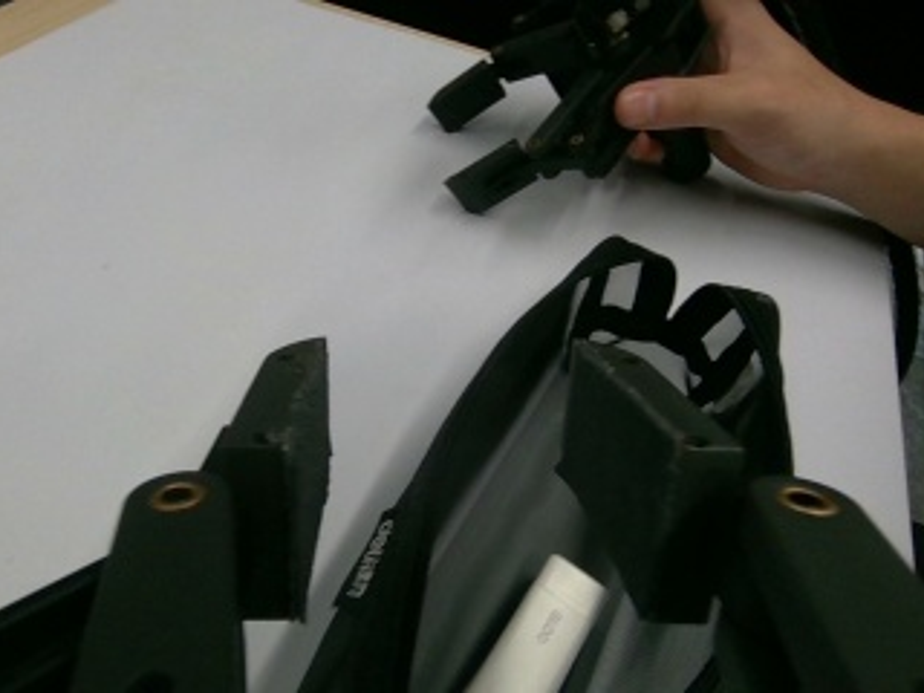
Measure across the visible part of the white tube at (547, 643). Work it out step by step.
True size ~ 2.0 cm
Opposite edges: (511, 621), (572, 659)
Apparent size = sqrt((572 - 511)**2 + (659 - 621)**2) = 72 px
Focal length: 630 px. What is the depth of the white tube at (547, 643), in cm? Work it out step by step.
Distance = focal length * true size / apparent size = 630 * 2.0 / 72 = 17.5 cm
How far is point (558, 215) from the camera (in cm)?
32.8
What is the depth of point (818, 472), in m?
0.240
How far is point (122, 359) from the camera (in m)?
0.246
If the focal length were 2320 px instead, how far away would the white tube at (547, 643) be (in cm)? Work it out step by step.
Distance = focal length * true size / apparent size = 2320 * 2.0 / 72 = 64.4 cm
